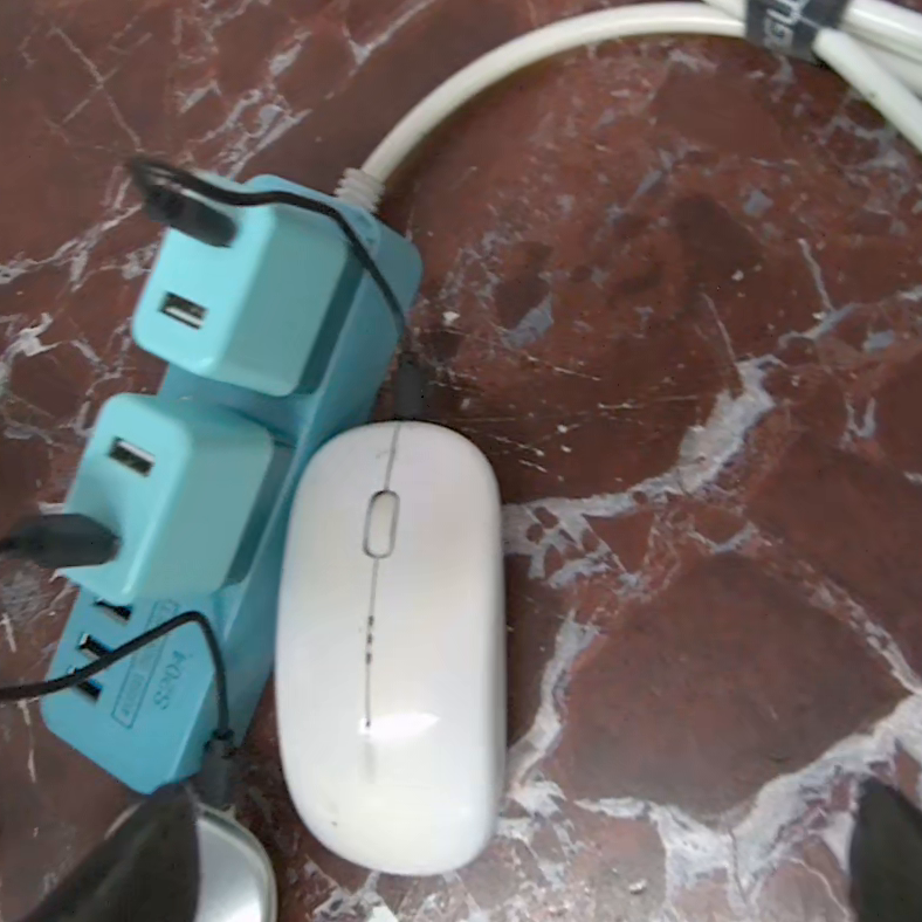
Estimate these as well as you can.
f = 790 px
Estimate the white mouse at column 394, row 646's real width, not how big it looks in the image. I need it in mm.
59
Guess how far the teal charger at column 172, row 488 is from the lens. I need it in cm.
17.4
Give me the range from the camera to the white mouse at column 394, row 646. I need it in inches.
7.7
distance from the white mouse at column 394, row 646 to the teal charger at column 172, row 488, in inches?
2.5
